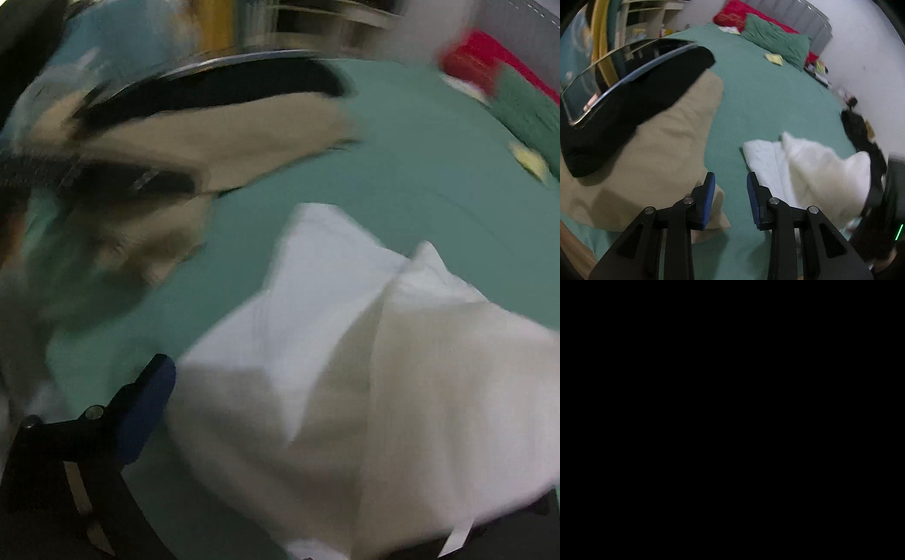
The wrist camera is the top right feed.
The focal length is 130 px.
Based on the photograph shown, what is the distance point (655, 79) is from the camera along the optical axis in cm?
12.4

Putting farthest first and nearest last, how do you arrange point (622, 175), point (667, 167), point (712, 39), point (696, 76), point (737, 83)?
point (712, 39), point (737, 83), point (696, 76), point (667, 167), point (622, 175)

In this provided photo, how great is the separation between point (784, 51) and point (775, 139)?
1.010 metres

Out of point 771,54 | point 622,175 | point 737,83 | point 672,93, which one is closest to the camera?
point 622,175

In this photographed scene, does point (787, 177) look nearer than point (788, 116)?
Yes

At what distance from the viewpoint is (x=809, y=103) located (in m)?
0.501

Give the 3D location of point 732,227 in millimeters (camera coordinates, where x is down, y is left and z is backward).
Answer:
(111, -1, -144)

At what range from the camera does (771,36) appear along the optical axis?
0.836m

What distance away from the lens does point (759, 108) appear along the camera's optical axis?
31.2 centimetres

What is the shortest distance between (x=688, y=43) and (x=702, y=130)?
16.6 centimetres

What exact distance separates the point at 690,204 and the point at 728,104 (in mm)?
238

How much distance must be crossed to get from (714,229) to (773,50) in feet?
3.922

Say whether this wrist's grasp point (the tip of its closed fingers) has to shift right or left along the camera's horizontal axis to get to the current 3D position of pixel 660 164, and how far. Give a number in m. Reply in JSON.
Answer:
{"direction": "left", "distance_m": 0.063}

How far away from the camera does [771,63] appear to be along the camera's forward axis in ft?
2.074

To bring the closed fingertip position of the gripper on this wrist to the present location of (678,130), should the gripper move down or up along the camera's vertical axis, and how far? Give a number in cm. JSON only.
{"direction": "up", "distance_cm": 4.6}

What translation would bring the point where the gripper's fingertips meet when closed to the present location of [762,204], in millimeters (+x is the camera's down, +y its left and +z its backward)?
(5, -20, 56)

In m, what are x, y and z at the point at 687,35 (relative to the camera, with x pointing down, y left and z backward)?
(-0.542, 0.223, -0.498)

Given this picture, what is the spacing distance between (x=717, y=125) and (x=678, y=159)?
121 mm

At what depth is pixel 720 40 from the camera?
604 millimetres

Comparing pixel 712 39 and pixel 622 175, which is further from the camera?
pixel 712 39

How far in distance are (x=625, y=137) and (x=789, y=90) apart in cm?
55.5

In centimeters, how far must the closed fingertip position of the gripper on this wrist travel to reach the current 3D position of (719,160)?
6.6

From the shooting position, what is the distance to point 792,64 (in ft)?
2.982

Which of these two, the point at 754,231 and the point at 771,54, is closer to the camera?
the point at 754,231

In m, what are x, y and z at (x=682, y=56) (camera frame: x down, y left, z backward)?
(-0.128, 0.074, -0.162)

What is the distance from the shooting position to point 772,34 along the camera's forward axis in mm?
827

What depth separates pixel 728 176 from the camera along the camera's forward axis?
184mm
